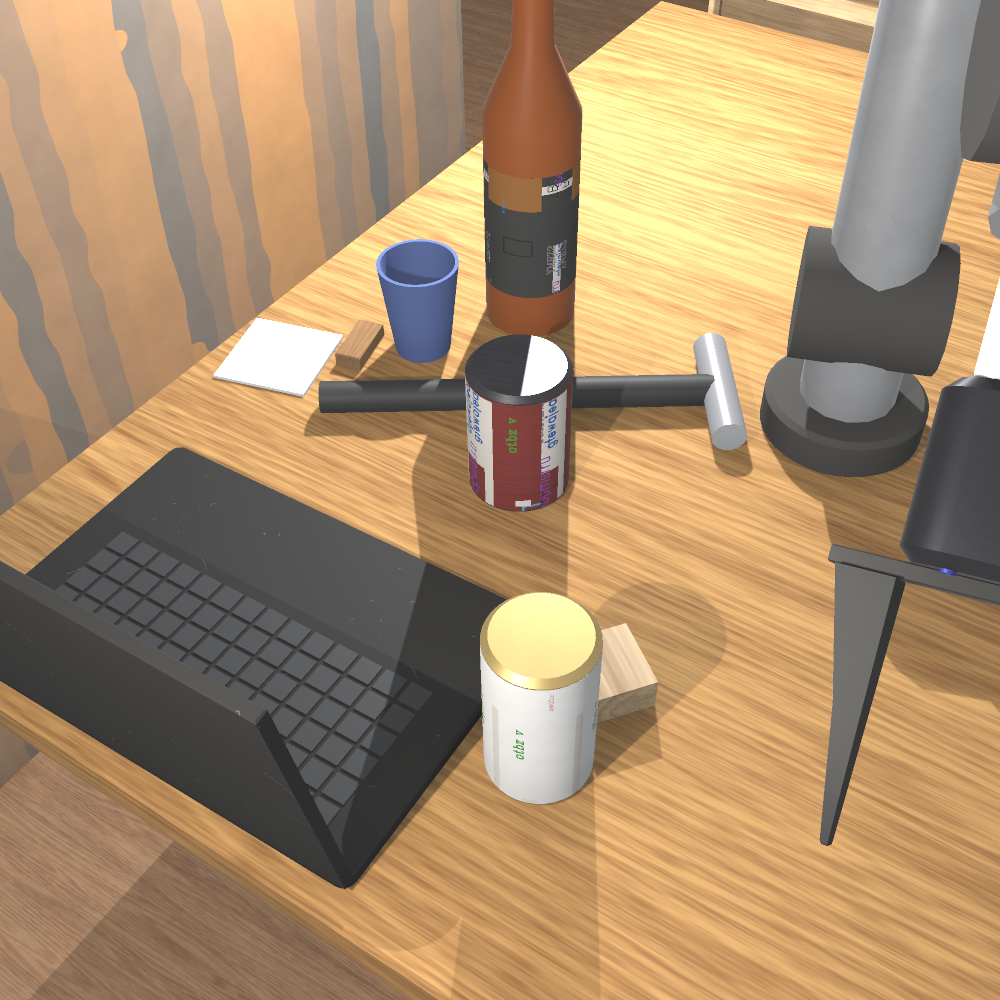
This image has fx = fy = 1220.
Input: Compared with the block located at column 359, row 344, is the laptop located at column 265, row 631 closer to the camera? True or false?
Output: True
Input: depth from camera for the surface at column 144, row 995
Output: 130.7 cm
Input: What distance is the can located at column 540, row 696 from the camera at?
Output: 63.7 cm
